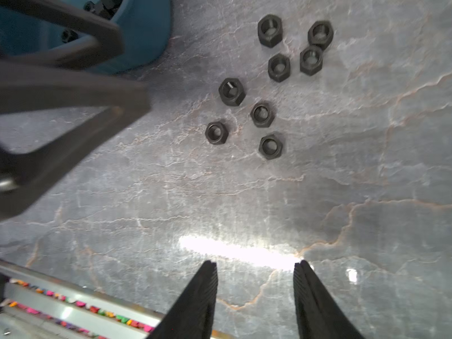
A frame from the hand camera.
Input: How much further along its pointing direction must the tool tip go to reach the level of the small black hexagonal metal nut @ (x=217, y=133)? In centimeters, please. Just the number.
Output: 13.2
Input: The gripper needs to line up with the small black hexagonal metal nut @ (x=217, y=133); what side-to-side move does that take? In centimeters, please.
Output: 3.9 to the left
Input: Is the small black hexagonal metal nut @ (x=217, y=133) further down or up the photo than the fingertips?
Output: up
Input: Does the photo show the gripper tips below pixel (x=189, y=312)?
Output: no
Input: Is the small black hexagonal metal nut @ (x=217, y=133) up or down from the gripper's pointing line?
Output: up
